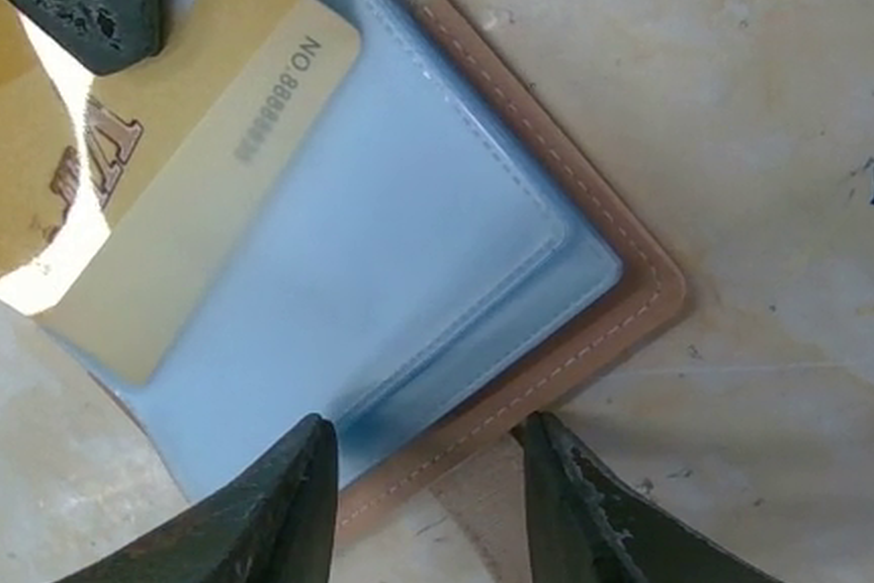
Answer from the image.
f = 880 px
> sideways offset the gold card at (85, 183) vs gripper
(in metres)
0.057 m to the left.
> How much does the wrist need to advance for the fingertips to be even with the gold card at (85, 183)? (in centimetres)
2.9 cm.
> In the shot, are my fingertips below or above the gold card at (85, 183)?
Below.
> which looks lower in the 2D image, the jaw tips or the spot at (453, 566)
The spot at (453, 566).
